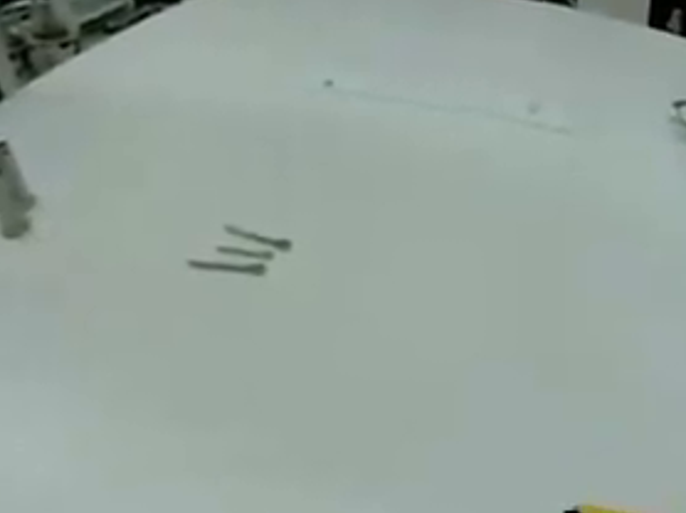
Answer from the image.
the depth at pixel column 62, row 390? About 25.4 centimeters from the camera.
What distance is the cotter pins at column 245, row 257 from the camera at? Maybe 33.7 centimeters.
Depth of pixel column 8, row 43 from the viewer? It's roughly 207.8 centimeters from the lens.
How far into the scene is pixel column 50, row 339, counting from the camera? Looks like 28.3 centimeters.
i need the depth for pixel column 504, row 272 Looks like 32.3 centimeters.
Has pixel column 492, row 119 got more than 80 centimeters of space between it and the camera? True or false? false
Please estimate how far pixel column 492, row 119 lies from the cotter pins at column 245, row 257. They're about 29.1 centimeters apart.
